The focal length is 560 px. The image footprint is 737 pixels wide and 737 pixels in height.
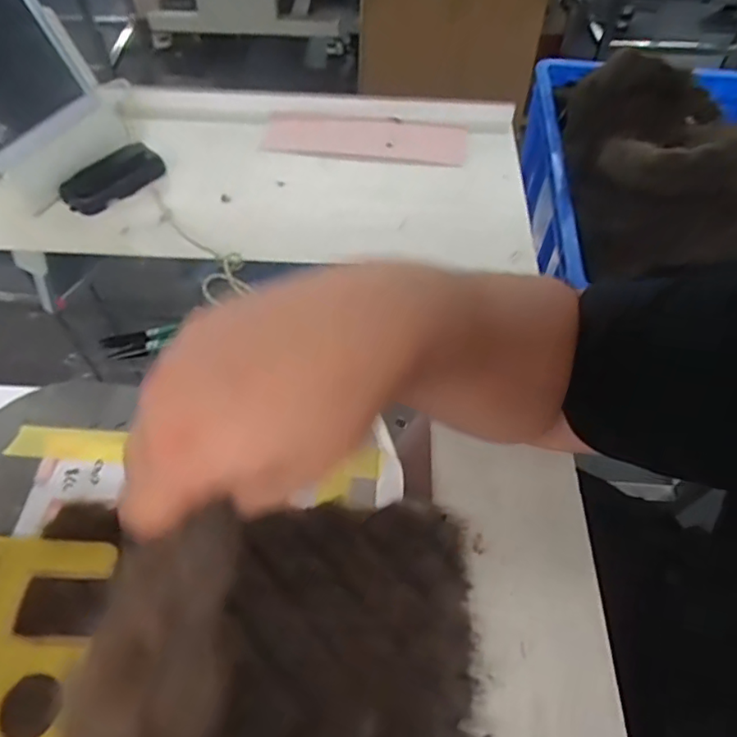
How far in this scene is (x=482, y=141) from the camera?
0.664 metres

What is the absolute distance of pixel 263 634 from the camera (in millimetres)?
323

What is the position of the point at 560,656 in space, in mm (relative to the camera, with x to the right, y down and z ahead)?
(121, 182, 351)

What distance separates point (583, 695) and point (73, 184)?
25.06 inches

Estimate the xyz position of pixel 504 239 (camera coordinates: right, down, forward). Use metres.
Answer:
(0.140, -0.133, 0.573)

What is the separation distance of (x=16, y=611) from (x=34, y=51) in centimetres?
54.6

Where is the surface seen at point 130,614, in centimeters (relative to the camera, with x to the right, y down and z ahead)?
(-8.8, 9.1, 20.5)

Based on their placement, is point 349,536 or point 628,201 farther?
point 628,201

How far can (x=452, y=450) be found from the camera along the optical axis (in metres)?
0.418

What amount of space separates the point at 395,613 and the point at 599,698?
137 millimetres

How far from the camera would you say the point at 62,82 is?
1.945ft

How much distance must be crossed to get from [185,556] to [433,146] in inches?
22.62

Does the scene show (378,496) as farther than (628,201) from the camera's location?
No

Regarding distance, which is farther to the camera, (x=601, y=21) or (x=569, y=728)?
(x=601, y=21)

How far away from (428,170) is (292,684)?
53.5cm

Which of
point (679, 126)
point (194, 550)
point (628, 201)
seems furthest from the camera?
point (679, 126)

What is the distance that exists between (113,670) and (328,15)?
2808mm

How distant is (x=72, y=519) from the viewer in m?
0.368

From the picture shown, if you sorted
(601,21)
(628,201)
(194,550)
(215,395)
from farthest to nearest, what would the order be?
(601,21) → (628,201) → (194,550) → (215,395)

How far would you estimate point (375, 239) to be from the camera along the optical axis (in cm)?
60.8

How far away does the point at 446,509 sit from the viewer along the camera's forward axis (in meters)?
0.411

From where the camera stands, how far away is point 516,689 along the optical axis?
344 mm

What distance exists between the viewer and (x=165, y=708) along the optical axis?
0.197 metres
